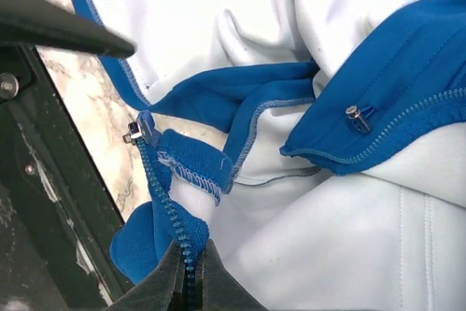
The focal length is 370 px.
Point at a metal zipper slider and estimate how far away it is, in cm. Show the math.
Pixel: (360, 121)
Edges: (349, 107), (367, 133)
Span in the image = √((367 - 349)² + (133 - 107)²) = 32 px
Physical span ≈ 2.3 cm
Distance = focal length · physical span / span in the image = 370 · 2.3 / 32 = 26.6 cm
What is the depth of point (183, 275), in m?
0.10
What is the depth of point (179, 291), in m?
0.09
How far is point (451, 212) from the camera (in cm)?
21.6
